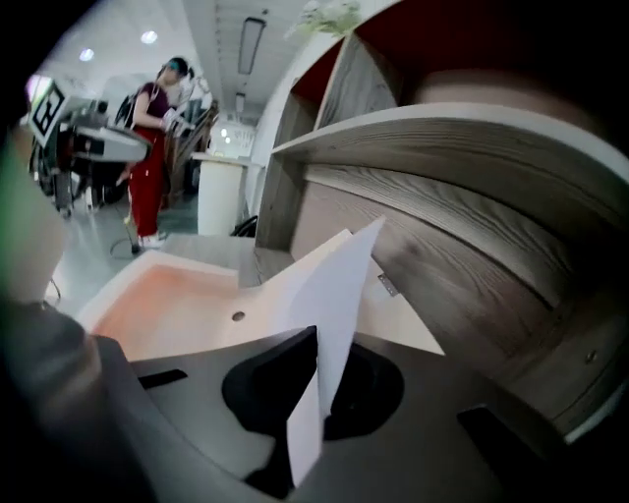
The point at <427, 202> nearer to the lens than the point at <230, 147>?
yes

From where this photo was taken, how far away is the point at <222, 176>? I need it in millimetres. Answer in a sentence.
The depth of the point at <222, 176> is 838 mm.

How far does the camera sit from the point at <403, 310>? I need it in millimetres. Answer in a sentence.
Measured from the camera, the point at <403, 310> is 130 mm away.

